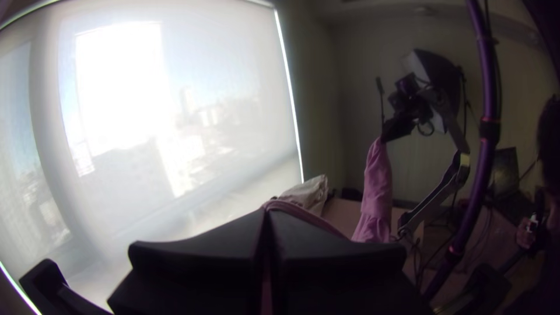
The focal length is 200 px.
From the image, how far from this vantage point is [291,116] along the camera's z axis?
4.255 feet

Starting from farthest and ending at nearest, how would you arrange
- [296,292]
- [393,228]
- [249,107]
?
[249,107], [393,228], [296,292]

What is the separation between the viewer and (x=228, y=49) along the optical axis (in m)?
0.861

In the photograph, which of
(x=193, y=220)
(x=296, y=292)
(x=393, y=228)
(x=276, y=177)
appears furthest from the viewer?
(x=276, y=177)

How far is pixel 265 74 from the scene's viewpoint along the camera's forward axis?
42.24 inches

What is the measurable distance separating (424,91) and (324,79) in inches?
54.56

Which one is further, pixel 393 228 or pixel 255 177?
pixel 255 177

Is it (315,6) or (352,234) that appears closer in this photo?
(352,234)

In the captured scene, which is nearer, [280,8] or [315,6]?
[280,8]

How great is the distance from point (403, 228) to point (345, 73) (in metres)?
1.667

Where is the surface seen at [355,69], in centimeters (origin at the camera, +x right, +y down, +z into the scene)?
(87.1, -89.1, 167.6)

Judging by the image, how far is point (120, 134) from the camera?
1.845ft

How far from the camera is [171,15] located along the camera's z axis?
0.609 meters

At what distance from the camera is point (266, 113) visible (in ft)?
3.661

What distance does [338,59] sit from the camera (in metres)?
1.723

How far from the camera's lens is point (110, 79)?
49.5cm

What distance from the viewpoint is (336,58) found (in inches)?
68.09

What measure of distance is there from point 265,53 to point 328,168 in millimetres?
1173

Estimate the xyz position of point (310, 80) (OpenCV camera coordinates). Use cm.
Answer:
(33.6, -61.9, 142.6)

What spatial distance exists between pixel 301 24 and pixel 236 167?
1221 millimetres

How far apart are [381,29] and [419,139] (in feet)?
3.712

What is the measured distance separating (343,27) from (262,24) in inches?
41.86

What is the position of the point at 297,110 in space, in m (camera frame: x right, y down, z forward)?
(0.217, -0.347, 1.335)
